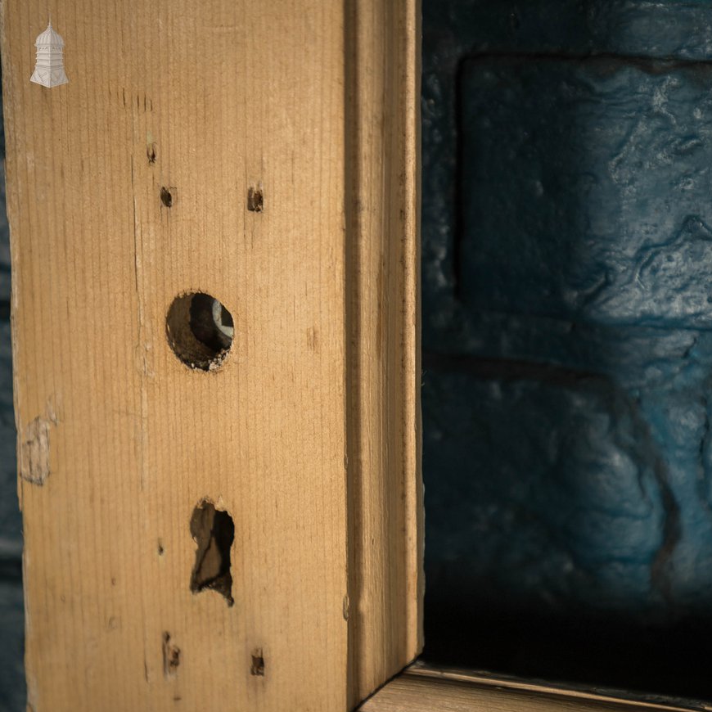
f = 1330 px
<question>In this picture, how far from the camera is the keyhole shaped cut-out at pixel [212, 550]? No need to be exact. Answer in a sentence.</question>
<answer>The keyhole shaped cut-out at pixel [212, 550] has a depth from the camera of 16 inches.</answer>
